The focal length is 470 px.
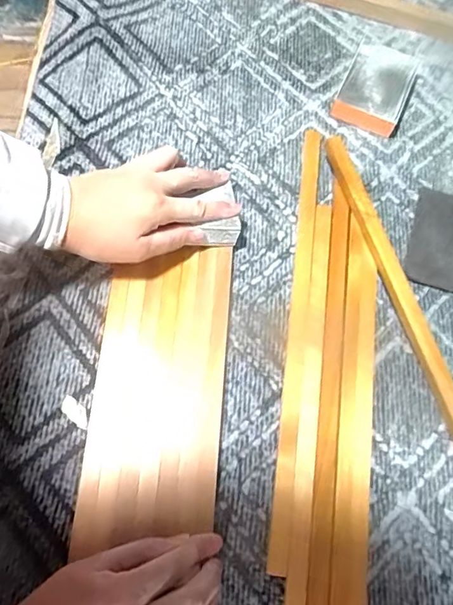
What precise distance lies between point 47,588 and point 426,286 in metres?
0.401

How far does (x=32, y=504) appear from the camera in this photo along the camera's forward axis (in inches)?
14.51

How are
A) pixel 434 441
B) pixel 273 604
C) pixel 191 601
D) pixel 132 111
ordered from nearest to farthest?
pixel 191 601, pixel 273 604, pixel 434 441, pixel 132 111

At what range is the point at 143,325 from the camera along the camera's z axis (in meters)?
0.430

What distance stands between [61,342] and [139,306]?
0.075 m

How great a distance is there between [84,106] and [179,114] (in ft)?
0.334

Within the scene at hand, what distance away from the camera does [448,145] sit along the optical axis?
20.39 inches

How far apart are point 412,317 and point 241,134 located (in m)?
0.261

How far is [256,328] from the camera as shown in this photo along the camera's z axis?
1.430 feet

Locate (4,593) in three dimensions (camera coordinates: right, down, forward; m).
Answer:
(-0.164, 0.214, 0.347)

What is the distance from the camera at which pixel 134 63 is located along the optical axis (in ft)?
1.728

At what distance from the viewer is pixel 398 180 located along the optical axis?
0.497m

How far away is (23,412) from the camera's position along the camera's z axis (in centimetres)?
39.0

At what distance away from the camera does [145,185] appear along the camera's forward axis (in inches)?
15.12

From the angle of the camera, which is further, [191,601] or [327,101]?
[327,101]

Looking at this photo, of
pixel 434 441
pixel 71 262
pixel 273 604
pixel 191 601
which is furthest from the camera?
pixel 71 262

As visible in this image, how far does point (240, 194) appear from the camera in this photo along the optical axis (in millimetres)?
482

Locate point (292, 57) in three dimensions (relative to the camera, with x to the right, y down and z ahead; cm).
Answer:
(7.8, -28.8, 55.4)

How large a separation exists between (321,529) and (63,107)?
473mm

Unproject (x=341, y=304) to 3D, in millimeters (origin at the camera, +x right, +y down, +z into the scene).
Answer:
(106, 1, 434)

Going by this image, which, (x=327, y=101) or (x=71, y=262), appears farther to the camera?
(x=327, y=101)

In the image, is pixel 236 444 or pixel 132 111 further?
pixel 132 111

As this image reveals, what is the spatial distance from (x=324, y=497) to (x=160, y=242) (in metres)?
0.245
